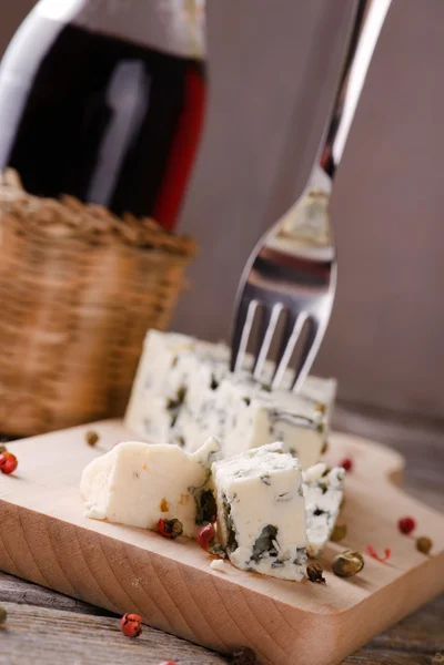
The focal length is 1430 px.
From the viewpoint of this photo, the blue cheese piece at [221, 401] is 41.1 centimeters away.
